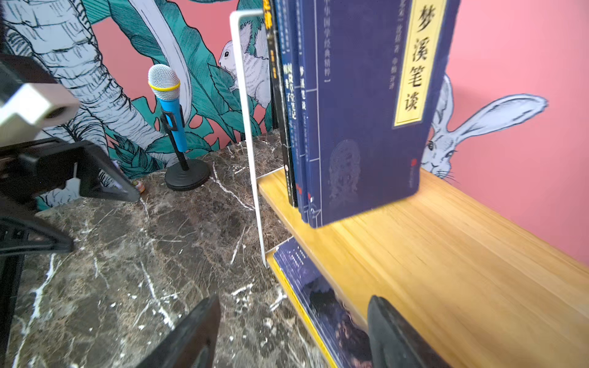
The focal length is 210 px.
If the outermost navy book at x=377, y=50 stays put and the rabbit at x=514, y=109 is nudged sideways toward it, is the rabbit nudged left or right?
left
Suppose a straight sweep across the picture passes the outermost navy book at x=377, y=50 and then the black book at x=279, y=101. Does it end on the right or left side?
left
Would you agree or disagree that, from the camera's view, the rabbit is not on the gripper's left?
agree
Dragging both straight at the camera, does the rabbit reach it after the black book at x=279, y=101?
yes
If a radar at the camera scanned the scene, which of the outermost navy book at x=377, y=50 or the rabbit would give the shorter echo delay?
the outermost navy book
